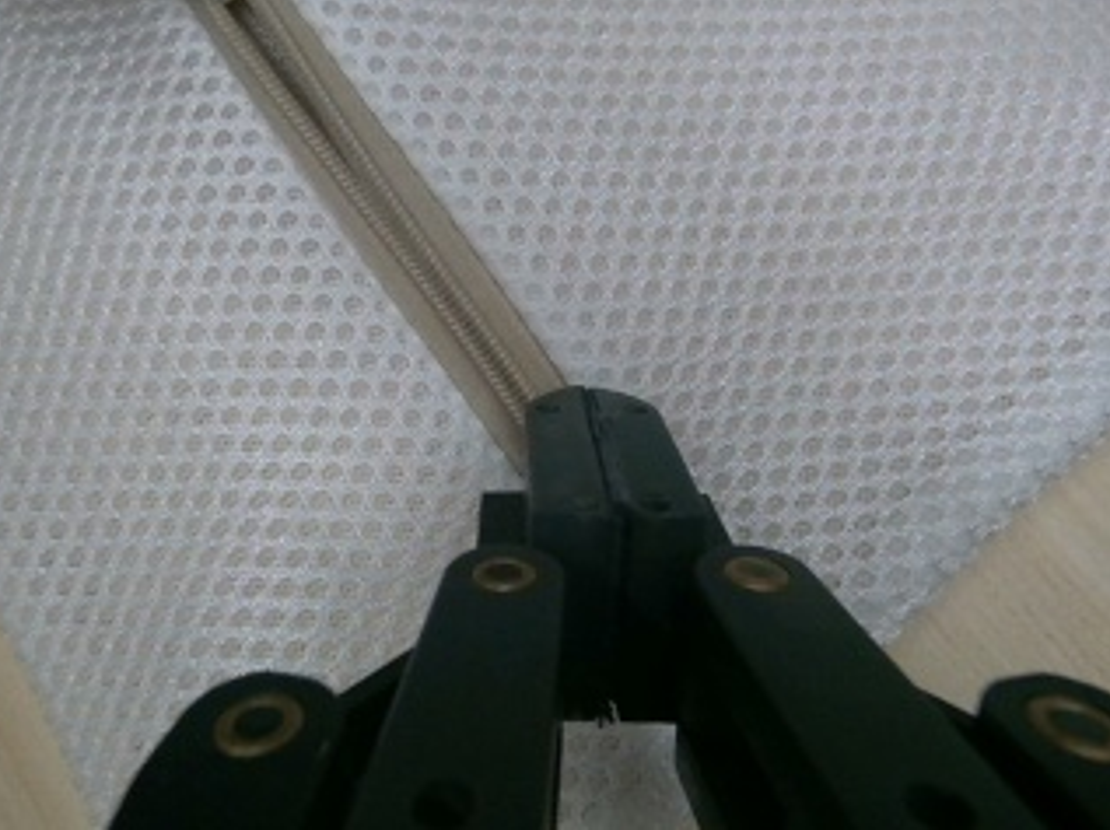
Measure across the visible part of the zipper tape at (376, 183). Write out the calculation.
True size ≈ 1.3 cm
Edges: (345, 233), (422, 179)
Apparent size = √((422 − 345)² + (233 − 179)²) = 94 px
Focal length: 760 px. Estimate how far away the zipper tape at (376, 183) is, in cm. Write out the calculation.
Distance from the camera = focal length × true size ÷ apparent size = 760 × 1.3 ÷ 94 = 10.5 cm
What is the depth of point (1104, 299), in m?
0.112
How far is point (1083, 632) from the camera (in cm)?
10.6
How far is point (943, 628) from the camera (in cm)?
10.4
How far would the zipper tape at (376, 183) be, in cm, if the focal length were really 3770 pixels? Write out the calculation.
Distance from the camera = focal length × true size ÷ apparent size = 3770 × 1.3 ÷ 94 = 52.1 cm
